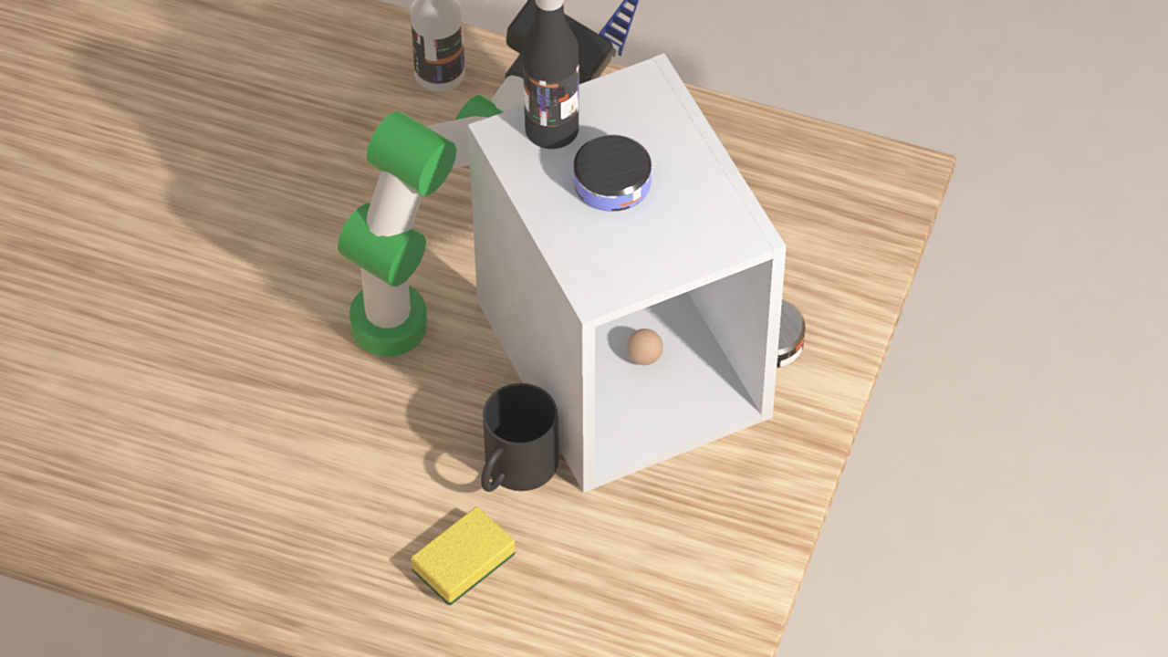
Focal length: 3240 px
What is the depth value of the sponge at <463, 556>? Use metres. Digits only. -> 3.62
Find the real distance, not the image one, between the mug at <519, 438> and the ball at <644, 347>. Use metres. Digits only. -> 0.18
Tell me how far into the scene the mug at <519, 438> sits, measured from the camera. Use metres. Digits only. -> 3.74
Depth to the spot at pixel <793, 323>, please. Use metres. Digits only. -> 3.79
From this vantage point, how far off is the can at <612, 172>? Use metres. Digits only. -> 3.50
What's the distance from my viewpoint to the ball at <644, 347>? Use metres. Digits only. -> 3.75
